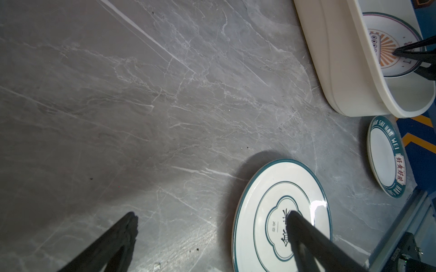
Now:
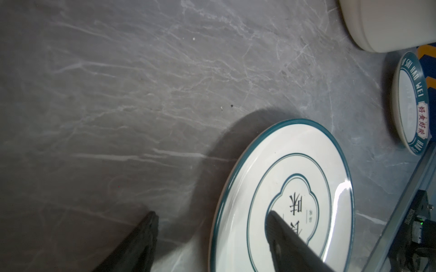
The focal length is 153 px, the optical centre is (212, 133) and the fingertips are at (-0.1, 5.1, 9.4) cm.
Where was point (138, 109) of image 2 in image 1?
[200, 146]
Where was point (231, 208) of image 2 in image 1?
[244, 211]
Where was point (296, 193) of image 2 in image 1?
[287, 209]
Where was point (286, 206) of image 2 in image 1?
[280, 217]
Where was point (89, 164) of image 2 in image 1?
[177, 172]
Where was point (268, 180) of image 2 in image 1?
[268, 196]
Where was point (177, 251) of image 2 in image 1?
[212, 230]
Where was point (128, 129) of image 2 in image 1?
[195, 156]
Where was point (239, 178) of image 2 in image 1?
[249, 192]
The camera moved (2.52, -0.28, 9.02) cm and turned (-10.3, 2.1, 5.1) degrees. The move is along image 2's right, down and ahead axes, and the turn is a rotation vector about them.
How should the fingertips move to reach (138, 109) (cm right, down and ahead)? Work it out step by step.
Match in image 1: (200, 146)
Lens distortion: small
With the camera's turn undone = (200, 146) rotated by (10.3, -2.1, -5.1) degrees = (194, 120)
Disparity in x = 194 − 138 = 56 px
Pixels from centre = 194 − 212 = -18 px
Depth = (focal length × move right − pixels from centre × move ahead) ÷ disparity = (153 × 2.52 − (-18) × 9.02) ÷ 56 = (385.56 − (-162.36)) ÷ 56 = 547.92 ÷ 56 = 9.8 cm
Right of the camera = (x − centre x) × depth ÷ focal length = (138 − 212) × 9.8 ÷ 153 = -4.7 cm
Down from the camera = (y − centre y) × depth ÷ focal length = (109 − 133) × 9.8 ÷ 153 = -1.5 cm
From the fingertips = (right, down, depth) − fingertips = (-4.7, -1.5, 9.8) − (-0.1, 5.1, 9.4) = (-4.6, -6.6, 0.4) cm
Would closing now pinch that exact spot? no
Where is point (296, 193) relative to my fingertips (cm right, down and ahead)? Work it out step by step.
Match in image 1: (287, 209)
Lens distortion: small, but non-square pixels can throw off triangulation
Depth by eye ≈ 14.9 cm
Right of the camera ≈ 8.2 cm
Down from the camera ≈ 5.5 cm
From the fingertips = (right, down, depth) − fingertips = (8.2, 5.5, 14.9) − (-0.1, 5.1, 9.4) = (8.3, 0.4, 5.5) cm
Would closing now pinch that exact spot? no
